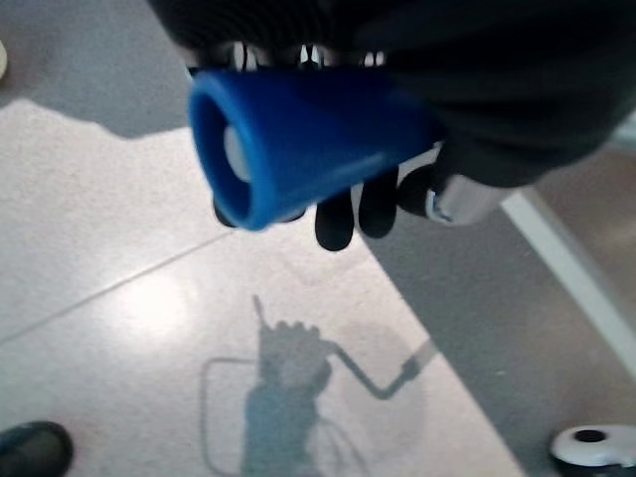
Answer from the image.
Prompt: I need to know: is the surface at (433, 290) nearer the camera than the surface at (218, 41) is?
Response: no

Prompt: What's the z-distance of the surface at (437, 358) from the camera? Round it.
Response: Estimated at 46 cm.

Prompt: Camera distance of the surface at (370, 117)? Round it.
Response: 7 cm.

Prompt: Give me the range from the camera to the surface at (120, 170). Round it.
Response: The surface at (120, 170) sits about 45 cm away.

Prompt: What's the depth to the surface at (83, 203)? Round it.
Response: Looks like 42 cm.

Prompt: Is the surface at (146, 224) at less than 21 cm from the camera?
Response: no

